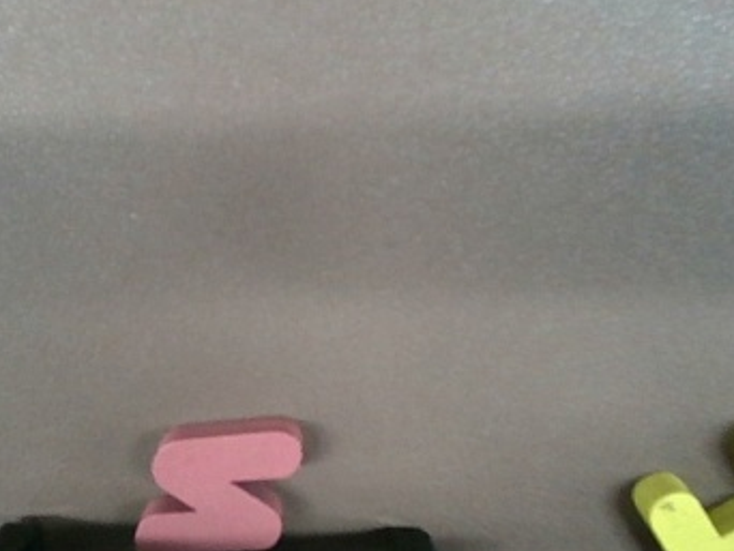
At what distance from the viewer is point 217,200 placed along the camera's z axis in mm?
136

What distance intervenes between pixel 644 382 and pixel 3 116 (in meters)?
0.12

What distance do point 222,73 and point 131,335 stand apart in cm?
4.7

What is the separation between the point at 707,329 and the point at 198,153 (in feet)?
0.29

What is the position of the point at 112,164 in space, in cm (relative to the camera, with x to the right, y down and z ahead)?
(-4.2, -1.8, 13.3)

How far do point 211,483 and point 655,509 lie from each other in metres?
0.07

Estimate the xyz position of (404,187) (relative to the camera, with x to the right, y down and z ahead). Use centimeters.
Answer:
(0.6, -1.4, 13.8)

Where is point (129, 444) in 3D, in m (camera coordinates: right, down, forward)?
(-0.042, 0.030, 0.143)

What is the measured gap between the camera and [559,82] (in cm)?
13.6

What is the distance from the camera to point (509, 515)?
0.15m

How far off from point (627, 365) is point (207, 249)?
0.07m

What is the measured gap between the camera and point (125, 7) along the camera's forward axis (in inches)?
5.06

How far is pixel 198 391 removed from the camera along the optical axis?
0.14 metres

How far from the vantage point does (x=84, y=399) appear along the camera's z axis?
0.14 m

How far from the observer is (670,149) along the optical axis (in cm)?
14.0

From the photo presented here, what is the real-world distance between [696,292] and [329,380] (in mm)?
63

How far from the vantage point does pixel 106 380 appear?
14.0 cm

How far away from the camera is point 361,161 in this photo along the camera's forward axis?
13.6 cm
